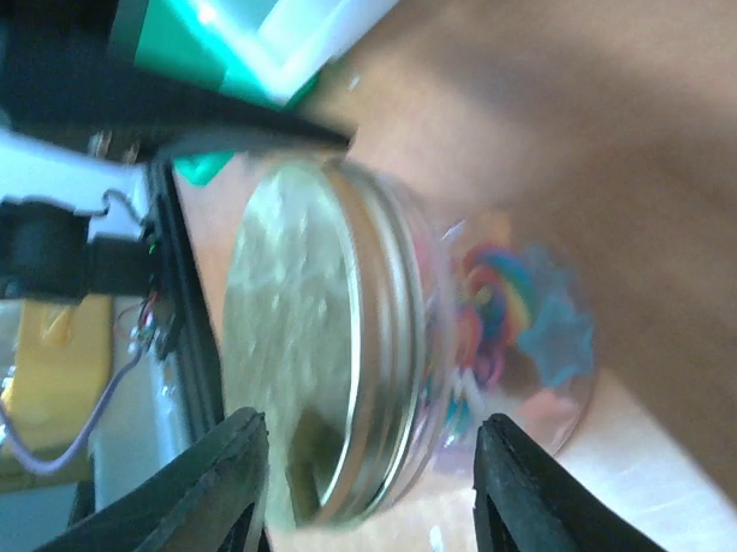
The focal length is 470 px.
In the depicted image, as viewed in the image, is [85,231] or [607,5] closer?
[607,5]

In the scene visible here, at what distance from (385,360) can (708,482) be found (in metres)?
0.070

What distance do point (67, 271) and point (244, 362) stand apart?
0.355 m

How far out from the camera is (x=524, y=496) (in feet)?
0.239

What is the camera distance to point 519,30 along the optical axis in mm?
143

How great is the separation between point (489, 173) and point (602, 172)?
0.122ft

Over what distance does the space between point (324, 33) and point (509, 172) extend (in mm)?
94

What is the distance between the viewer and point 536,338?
129 mm

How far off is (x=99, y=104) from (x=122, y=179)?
728 mm

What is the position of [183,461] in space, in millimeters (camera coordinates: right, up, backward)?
(-28, -28, -71)

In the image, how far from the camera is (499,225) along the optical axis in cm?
14.3

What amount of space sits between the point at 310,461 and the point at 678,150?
108 millimetres

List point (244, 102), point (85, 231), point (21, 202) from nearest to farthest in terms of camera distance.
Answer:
1. point (244, 102)
2. point (21, 202)
3. point (85, 231)

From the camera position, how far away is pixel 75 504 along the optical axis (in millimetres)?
747

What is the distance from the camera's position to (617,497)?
0.108 m

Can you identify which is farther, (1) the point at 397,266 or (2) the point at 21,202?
(2) the point at 21,202

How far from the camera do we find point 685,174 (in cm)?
10.3

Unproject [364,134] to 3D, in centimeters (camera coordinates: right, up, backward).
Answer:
(-0.2, 6.3, -20.8)

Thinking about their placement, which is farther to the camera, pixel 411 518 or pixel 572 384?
pixel 411 518

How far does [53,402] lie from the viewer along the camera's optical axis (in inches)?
27.06

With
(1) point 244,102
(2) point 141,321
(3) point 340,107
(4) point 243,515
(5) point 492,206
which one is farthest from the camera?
(2) point 141,321

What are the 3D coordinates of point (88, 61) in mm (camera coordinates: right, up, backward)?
(-56, 43, -94)

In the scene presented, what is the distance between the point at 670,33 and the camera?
0.108 m
